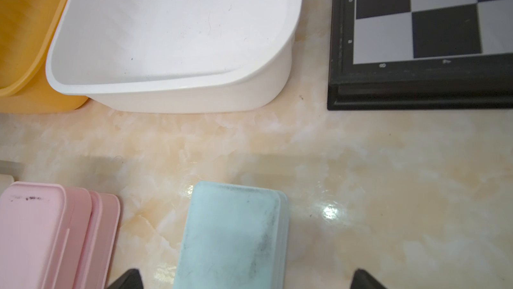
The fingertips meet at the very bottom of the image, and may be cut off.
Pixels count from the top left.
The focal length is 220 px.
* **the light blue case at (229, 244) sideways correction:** 1.2 centimeters left
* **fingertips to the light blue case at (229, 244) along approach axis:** 3.6 centimeters
